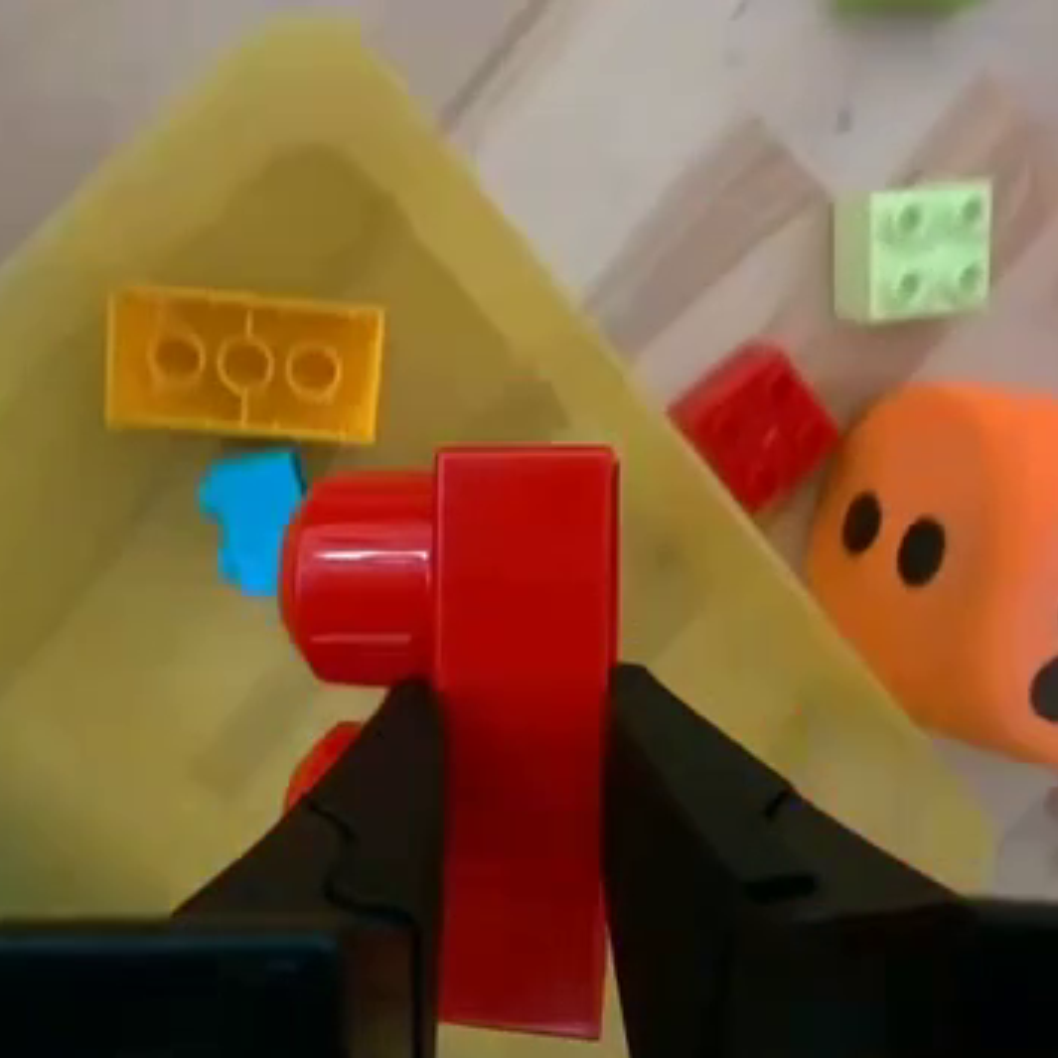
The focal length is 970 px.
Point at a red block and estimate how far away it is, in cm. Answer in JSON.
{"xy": [481, 657], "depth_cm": 10.1}
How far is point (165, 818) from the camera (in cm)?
28.5
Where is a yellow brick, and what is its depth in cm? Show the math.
Location: (248, 365)
Opposite edges: (104, 354), (384, 376)
Span in the image = √((384 - 104)² + (376 - 354)²) = 281 px
Actual span ≈ 6.6 cm
Depth = focal length × actual span / span in the image = 970 × 6.6 / 281 = 22.8 cm
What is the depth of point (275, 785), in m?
0.285
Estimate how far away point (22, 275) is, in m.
0.244
